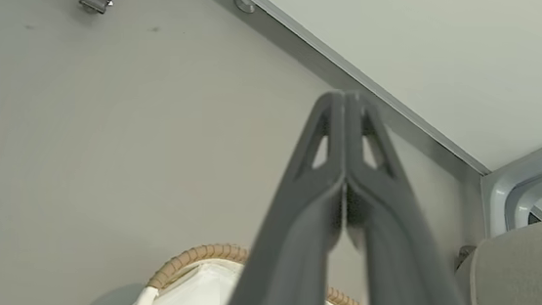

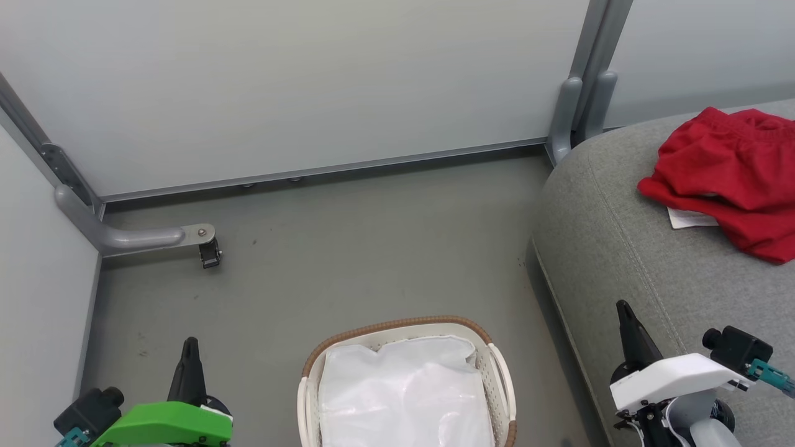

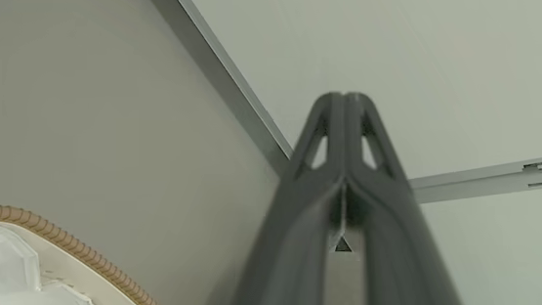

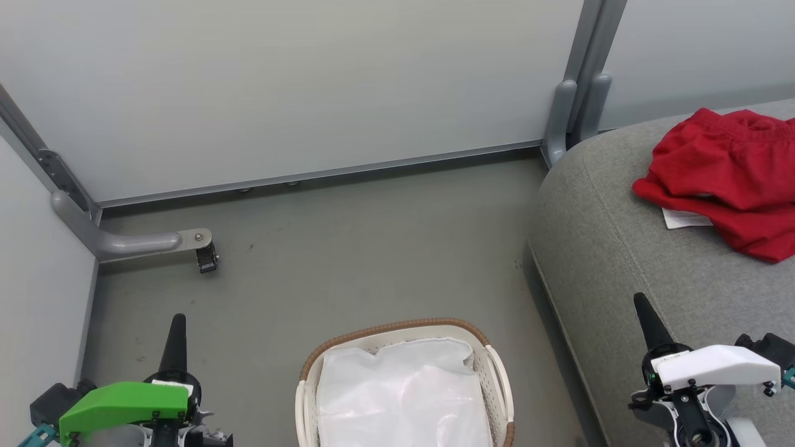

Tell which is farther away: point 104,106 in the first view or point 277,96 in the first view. Point 277,96 in the first view.
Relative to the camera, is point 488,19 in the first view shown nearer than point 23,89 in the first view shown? No.
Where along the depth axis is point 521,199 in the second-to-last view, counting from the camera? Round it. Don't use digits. Thirty-three inches.
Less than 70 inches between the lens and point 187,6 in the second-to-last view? Yes.
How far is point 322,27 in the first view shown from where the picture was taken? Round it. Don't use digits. Thirty inches.
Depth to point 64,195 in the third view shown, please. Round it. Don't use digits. Twenty-four inches.
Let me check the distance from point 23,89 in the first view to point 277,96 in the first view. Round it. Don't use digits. Fifteen inches.
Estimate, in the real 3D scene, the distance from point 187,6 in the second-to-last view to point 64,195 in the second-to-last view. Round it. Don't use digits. Thirteen inches.
